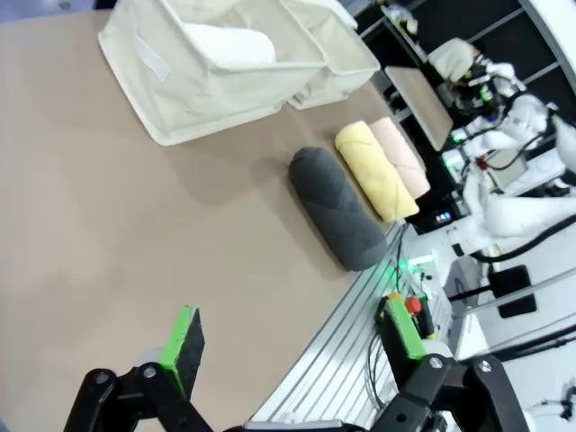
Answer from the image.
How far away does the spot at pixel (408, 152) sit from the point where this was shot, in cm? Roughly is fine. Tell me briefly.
In camera coordinates, the spot at pixel (408, 152) has a depth of 75 centimetres.
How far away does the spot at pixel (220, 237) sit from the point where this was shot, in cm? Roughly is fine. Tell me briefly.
In camera coordinates, the spot at pixel (220, 237) has a depth of 38 centimetres.
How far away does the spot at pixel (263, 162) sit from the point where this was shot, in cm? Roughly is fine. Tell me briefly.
In camera coordinates, the spot at pixel (263, 162) has a depth of 49 centimetres.
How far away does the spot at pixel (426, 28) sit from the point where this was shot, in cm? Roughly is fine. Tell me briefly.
In camera coordinates, the spot at pixel (426, 28) has a depth of 318 centimetres.
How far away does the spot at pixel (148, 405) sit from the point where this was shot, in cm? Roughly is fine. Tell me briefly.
In camera coordinates, the spot at pixel (148, 405) has a depth of 9 centimetres.
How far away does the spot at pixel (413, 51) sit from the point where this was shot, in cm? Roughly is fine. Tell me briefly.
In camera coordinates, the spot at pixel (413, 51) has a depth of 310 centimetres.
